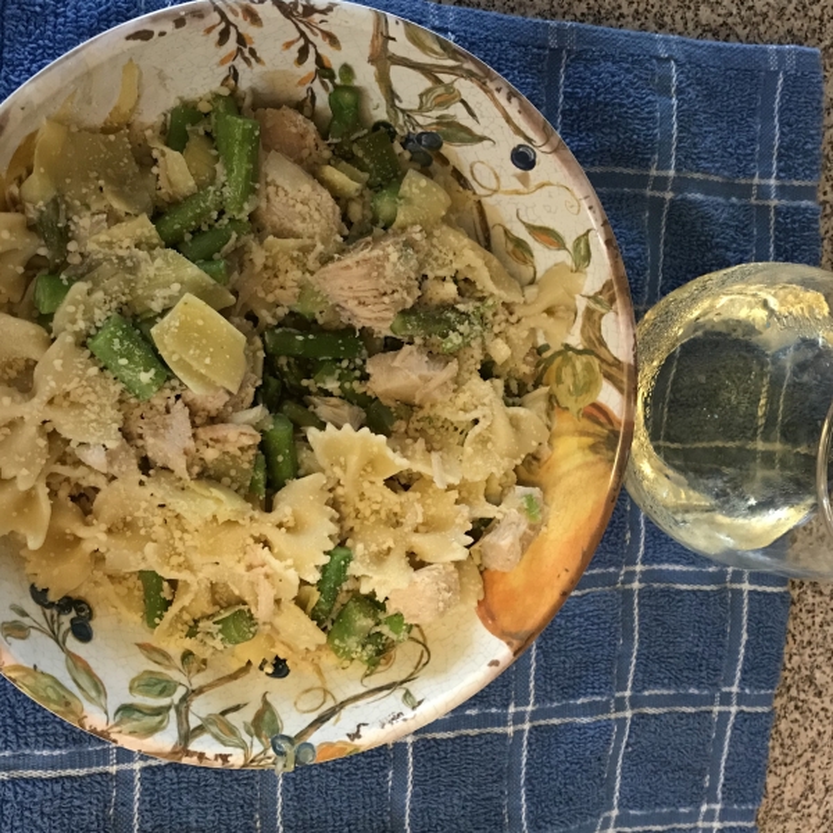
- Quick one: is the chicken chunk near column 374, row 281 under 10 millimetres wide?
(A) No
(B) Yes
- A
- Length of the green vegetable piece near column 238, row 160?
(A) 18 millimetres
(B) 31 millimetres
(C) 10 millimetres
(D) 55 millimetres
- B
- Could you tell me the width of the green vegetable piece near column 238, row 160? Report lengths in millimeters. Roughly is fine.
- 11 millimetres
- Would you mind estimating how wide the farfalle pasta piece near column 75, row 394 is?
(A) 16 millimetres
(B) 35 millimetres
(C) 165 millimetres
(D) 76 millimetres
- B
